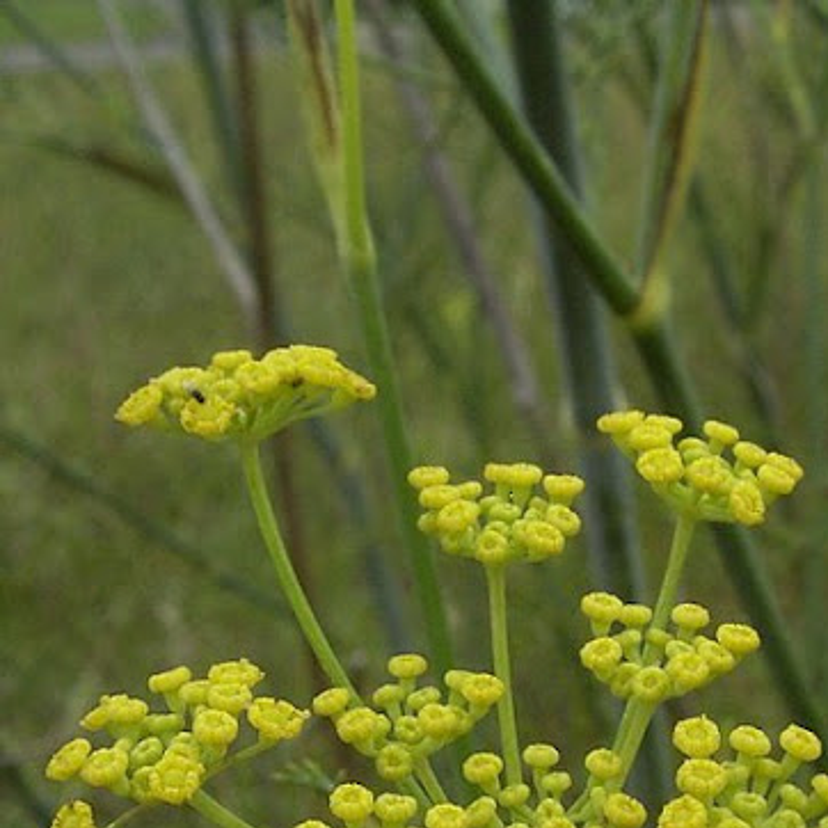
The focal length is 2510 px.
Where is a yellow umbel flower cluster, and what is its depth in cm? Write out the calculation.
Location: (165, 742)
Endpoints: (51, 824), (277, 698)
Apparent size = √((277 − 51)² + (824 − 698)²) = 259 px
Physical size ≈ 1.5 cm
Depth = focal length × physical size ÷ apparent size = 2510 × 1.5 ÷ 259 = 14.5 cm
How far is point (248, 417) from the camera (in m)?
0.155
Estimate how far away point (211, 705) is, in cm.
14.7
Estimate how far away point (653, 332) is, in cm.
17.3
